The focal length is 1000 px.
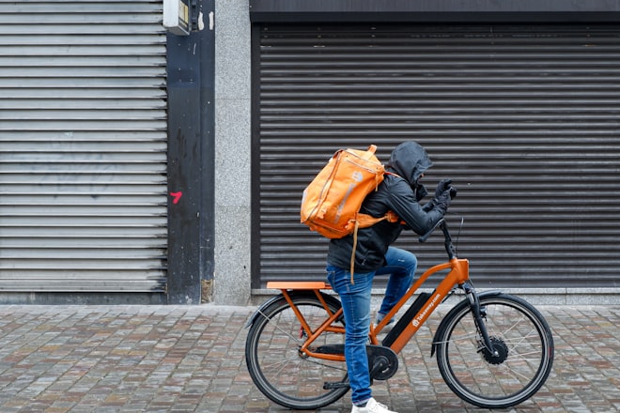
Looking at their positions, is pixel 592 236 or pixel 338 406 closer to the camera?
pixel 338 406

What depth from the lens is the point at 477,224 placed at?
35.0 ft

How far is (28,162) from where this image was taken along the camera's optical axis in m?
10.8

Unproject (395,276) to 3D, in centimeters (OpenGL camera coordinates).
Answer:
(53, -44, -624)

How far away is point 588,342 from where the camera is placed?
8497 mm

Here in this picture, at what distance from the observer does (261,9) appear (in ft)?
34.1

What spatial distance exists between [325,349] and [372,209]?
3.37 feet

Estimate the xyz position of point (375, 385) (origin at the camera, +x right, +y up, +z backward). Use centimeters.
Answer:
(45, -124, -697)

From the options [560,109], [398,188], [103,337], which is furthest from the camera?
[560,109]

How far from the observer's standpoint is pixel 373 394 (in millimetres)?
6648

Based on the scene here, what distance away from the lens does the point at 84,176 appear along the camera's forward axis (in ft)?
35.4

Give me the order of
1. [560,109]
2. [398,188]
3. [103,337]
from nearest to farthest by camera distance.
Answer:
[398,188] < [103,337] < [560,109]

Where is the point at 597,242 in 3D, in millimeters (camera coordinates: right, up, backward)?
(3079, -387, -10611)

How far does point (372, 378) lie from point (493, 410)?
0.81 meters

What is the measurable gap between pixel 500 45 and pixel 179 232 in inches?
155

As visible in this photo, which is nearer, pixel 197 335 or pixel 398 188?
pixel 398 188

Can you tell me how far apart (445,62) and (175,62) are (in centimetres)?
287

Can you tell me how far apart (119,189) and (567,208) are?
15.7 ft

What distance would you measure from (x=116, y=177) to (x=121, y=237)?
633mm

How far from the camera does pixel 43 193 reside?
10799 mm

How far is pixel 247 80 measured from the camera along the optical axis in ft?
34.8

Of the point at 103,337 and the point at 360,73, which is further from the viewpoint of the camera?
the point at 360,73

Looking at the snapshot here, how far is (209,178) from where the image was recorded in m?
10.7
